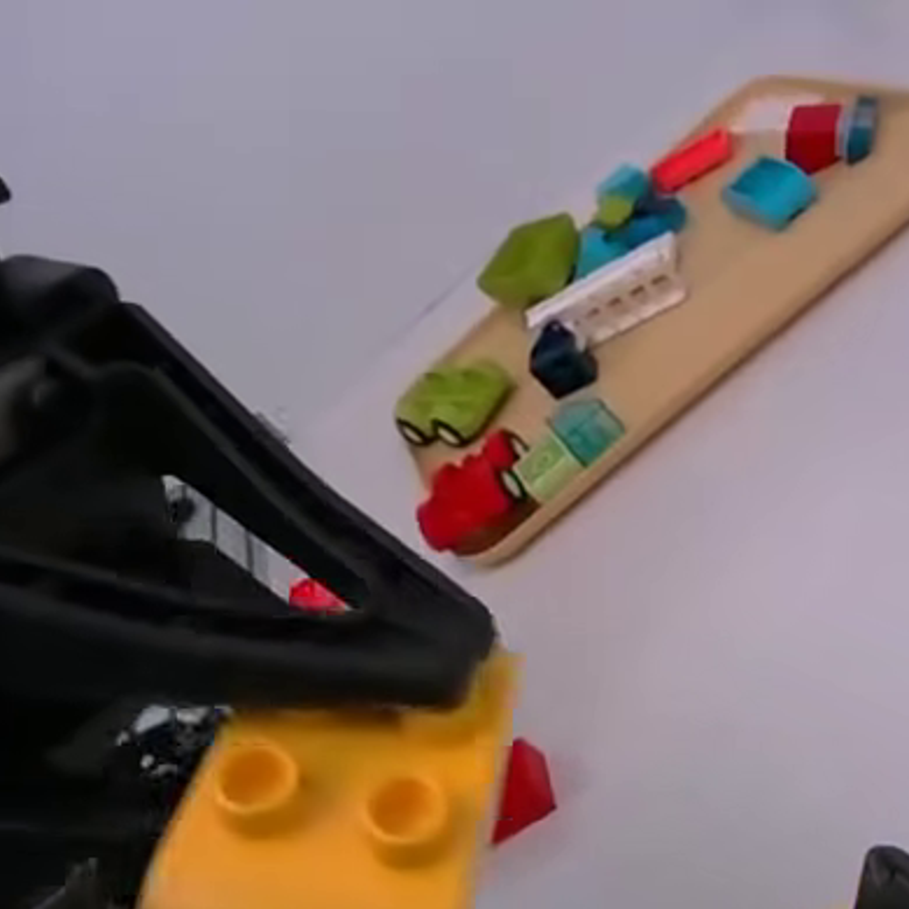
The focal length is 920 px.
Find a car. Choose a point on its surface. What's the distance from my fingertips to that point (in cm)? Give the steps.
Where the fingertips would meet: at (485, 905), depth ≈ 9.5 cm
Car: at (453, 402), depth ≈ 64.5 cm
Forward = object depth - fingertip depth = 64.5 - 9.5 = 55.0 cm
Right of the fingertips ≈ -1.8 cm
Down from the fingertips ≈ -15.3 cm
Distance = √(forward² + right² + down²) = √(55.0² + (-1.8)² + (-15.3)²) = 57.1 cm
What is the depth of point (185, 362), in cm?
12.8
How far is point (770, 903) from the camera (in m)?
0.32
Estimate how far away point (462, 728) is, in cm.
10.3
